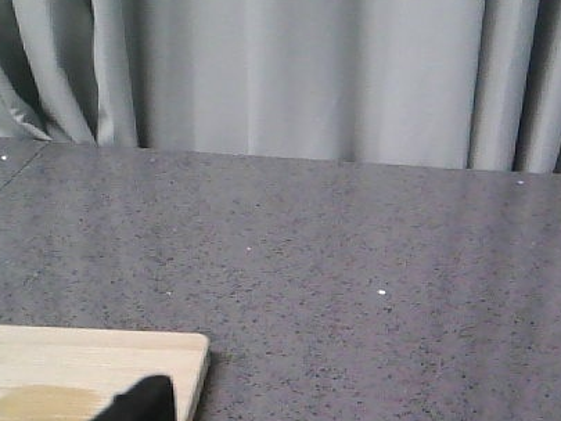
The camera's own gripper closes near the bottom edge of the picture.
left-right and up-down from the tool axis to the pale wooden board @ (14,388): left by 19.4 cm, then down by 13.6 cm
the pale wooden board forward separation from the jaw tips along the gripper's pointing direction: 21.8 cm
